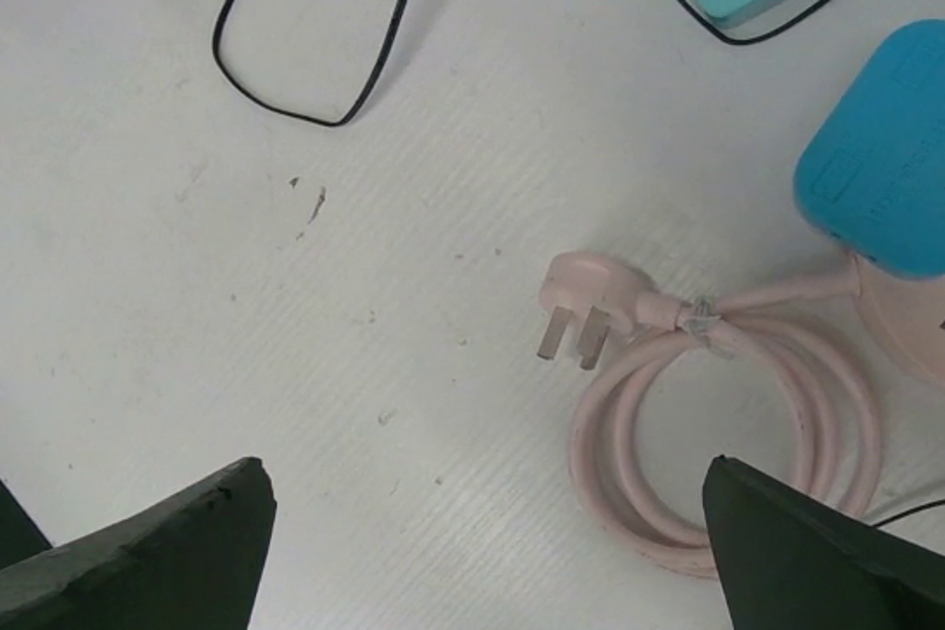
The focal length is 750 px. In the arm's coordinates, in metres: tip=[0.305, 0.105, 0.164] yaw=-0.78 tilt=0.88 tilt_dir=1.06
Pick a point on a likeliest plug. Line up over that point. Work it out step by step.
Likeliest plug: pixel (599, 296)
Spot straight below the gripper: (610, 416)
Error right in the picture ~ 0.001 m
Error up in the picture ~ 0.043 m
Picture right, in the arm's axes = (cos(yaw), sin(yaw)) = (cos(-0.78), sin(-0.78)) = (0.711, -0.703)
Picture up, in the arm's axes = (-sin(yaw), cos(yaw)) = (0.703, 0.711)
Move = error right * picture right + error up * picture up = 0.001 * (0.711, -0.703) + 0.043 * (0.703, 0.711) = (0.031, 0.030) m
Goal = tip + move = (0.305, 0.105) + (0.031, 0.030) = (0.336, 0.135) m
Distance to move = sqrt(0.031**2 + 0.030**2) = 0.043 m
Lined up before moving (within 0.02 m)? 0.043 >= 0.02, so no
